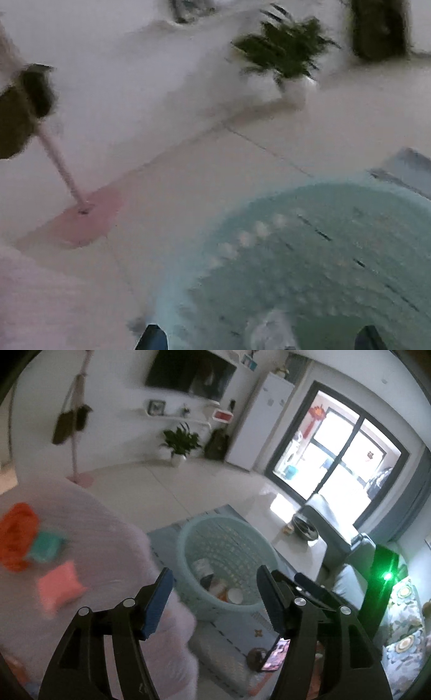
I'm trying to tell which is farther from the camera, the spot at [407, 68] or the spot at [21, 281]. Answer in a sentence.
Given the spot at [407, 68] and the spot at [21, 281], the farther one from the lens is the spot at [407, 68].
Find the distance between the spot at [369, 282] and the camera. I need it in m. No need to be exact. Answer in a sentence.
The distance between the lens and the spot at [369, 282] is 0.4 m.
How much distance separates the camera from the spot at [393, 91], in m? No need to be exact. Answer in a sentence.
The distance between the camera and the spot at [393, 91] comes out to 1.9 m.
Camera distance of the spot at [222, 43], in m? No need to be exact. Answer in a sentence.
As far as I can tell, the spot at [222, 43] is 1.9 m from the camera.
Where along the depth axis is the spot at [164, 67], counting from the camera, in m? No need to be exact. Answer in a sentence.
The spot at [164, 67] appears at a camera distance of 1.8 m.
